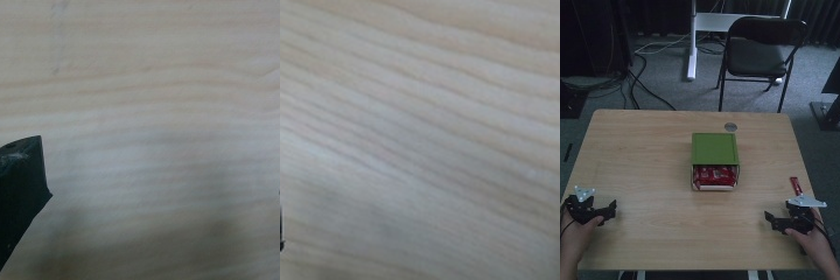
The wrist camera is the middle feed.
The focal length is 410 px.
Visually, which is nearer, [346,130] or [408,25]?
[346,130]

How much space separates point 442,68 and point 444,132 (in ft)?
0.090

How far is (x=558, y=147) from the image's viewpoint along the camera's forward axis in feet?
0.415

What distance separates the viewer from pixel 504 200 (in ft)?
0.388

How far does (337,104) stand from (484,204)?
6.1 centimetres

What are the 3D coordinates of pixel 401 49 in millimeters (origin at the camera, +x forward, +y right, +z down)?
(154, -7, -33)

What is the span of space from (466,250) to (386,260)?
0.022 m

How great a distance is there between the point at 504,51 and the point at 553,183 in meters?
0.054

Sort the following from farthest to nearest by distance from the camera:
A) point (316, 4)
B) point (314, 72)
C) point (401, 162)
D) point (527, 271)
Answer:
point (316, 4), point (314, 72), point (401, 162), point (527, 271)

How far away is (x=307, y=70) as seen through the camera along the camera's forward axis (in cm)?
15.1

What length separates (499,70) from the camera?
14.5 centimetres

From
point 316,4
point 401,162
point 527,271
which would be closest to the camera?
point 527,271

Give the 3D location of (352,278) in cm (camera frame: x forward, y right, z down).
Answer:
(10.9, -1.8, 3.8)

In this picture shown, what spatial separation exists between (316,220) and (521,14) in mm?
108

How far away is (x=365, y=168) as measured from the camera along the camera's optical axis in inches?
5.00

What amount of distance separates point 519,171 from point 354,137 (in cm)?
5.3

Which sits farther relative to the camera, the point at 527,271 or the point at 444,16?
the point at 444,16

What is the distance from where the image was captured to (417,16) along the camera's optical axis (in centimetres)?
16.3

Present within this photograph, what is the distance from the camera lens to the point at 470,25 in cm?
15.8

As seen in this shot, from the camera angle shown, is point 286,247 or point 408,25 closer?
point 286,247

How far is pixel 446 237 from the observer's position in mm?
113

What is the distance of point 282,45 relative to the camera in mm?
159

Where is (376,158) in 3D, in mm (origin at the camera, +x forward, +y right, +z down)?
(128, -14, 6)
